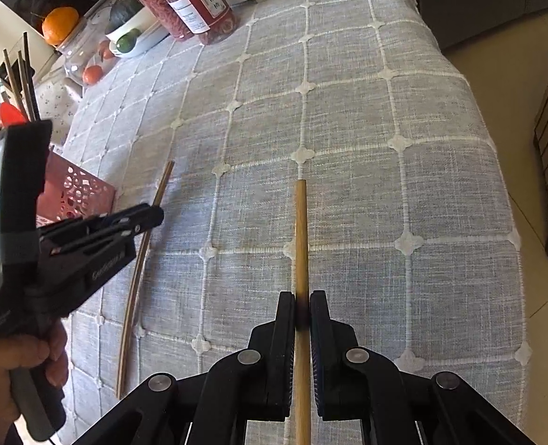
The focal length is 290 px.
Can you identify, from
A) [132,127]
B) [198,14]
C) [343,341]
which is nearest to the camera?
[343,341]

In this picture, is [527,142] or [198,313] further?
[527,142]

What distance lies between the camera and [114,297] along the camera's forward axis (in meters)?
0.251

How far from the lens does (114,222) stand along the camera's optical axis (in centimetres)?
20.5

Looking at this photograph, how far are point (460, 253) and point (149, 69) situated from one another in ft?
1.467

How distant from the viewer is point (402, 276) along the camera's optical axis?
15.2 centimetres

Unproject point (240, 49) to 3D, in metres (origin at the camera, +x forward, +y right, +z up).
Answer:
(0.286, -0.042, 0.195)

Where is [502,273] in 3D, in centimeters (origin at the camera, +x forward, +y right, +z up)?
(12.5, 12.8, -2.9)

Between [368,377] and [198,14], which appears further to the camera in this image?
[198,14]

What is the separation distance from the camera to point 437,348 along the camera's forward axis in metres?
0.129

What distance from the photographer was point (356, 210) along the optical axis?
177mm

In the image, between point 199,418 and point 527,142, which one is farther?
point 527,142

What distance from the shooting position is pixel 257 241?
7.94 inches

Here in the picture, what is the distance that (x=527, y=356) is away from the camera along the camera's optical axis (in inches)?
4.02

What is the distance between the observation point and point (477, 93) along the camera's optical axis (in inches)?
17.52

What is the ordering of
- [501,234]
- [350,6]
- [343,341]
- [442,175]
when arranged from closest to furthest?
[343,341]
[501,234]
[442,175]
[350,6]

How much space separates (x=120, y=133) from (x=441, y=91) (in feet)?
1.214

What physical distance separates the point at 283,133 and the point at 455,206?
0.455 feet

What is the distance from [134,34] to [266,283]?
0.404 metres

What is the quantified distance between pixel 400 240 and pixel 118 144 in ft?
1.142

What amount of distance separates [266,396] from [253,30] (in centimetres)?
35.3

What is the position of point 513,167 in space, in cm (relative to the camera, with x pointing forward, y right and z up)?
(38.5, 42.6, 10.3)

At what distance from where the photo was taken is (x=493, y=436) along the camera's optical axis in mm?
39
